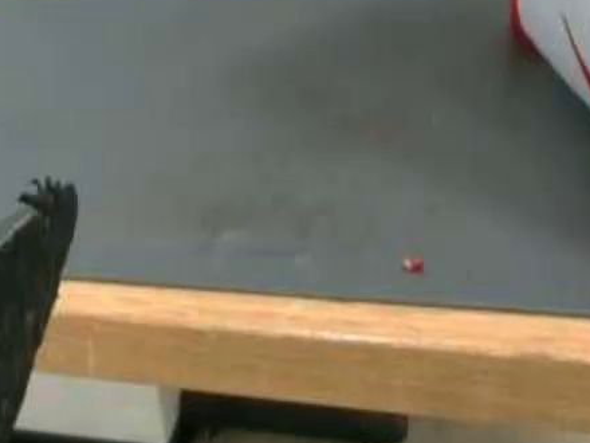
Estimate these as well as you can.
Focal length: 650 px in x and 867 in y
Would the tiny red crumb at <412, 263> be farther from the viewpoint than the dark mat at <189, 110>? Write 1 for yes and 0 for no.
0
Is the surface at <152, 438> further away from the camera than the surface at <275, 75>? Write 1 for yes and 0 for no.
1
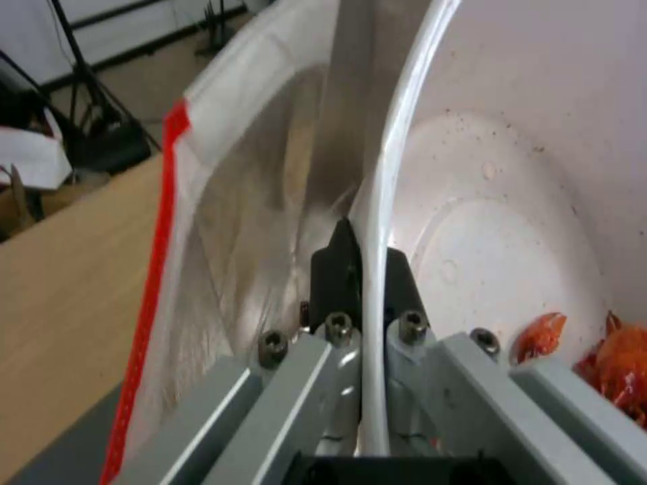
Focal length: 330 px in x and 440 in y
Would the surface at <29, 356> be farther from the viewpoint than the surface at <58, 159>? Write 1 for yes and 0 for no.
0
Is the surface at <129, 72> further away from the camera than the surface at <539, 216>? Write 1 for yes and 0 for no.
1
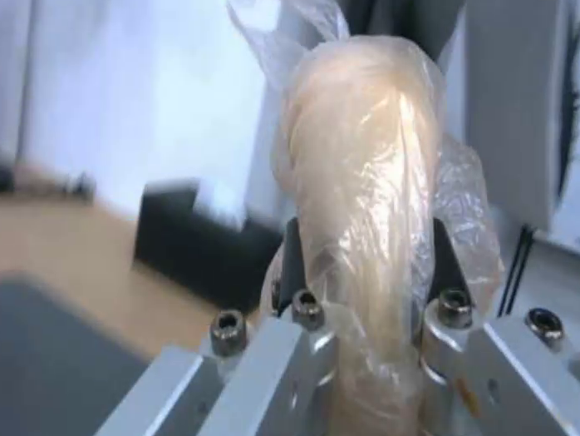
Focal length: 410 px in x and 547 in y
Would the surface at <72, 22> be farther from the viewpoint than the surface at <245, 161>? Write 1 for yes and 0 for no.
1
